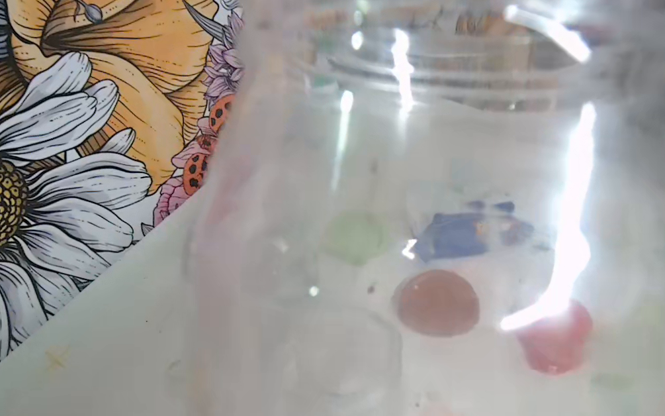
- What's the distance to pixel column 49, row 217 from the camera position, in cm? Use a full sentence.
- Pixel column 49, row 217 has a depth from the camera of 52.2 centimeters.
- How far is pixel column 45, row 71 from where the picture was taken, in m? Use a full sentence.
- From where the picture was taken, pixel column 45, row 71 is about 0.486 meters away.
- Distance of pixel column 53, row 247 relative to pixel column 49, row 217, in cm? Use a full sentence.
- The vector from pixel column 49, row 217 to pixel column 53, row 247 has a length of 3.2 centimeters.
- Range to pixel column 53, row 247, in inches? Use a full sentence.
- Pixel column 53, row 247 lies at roughly 21.0 inches from the camera.
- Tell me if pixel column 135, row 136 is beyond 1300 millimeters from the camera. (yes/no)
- No
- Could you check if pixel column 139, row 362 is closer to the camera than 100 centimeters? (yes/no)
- Yes
